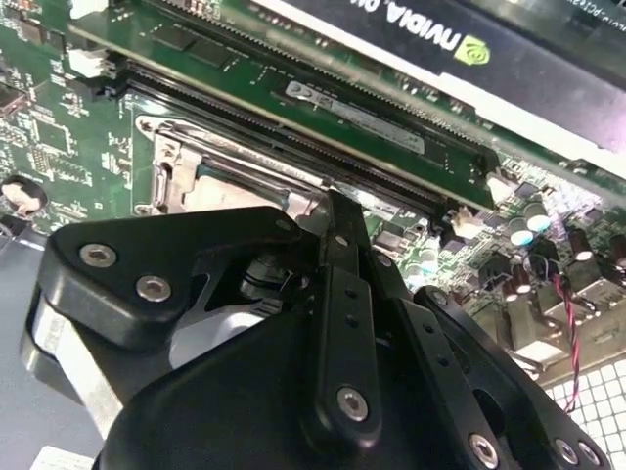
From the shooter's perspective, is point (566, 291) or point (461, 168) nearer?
point (461, 168)

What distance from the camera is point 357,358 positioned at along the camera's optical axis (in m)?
0.07

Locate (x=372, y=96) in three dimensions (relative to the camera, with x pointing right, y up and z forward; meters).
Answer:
(0.021, 0.048, 0.137)

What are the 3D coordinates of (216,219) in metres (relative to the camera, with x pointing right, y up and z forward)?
(-0.025, 0.003, 0.102)

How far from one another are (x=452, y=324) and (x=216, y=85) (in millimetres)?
95

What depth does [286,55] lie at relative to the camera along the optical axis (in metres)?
0.13

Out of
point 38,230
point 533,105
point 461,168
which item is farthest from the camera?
point 38,230

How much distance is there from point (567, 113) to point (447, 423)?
5.4cm

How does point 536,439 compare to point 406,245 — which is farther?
point 406,245

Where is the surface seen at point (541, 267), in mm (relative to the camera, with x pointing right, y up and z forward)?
(95, -14, 159)

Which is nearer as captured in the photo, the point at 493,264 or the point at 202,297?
the point at 202,297

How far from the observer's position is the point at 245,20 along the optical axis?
0.06 m

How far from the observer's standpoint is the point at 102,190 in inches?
7.92

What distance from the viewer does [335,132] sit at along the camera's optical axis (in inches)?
4.57

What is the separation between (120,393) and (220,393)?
0.02 metres

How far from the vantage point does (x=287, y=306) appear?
10.9cm

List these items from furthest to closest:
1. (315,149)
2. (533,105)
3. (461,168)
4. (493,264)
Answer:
(493,264), (315,149), (461,168), (533,105)

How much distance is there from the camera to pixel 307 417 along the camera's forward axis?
0.06 metres

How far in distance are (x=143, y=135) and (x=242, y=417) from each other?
0.477 feet

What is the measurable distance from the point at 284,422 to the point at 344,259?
0.06 metres

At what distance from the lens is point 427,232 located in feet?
0.53

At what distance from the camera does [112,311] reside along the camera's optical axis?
2.60 inches

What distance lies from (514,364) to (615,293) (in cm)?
9.6
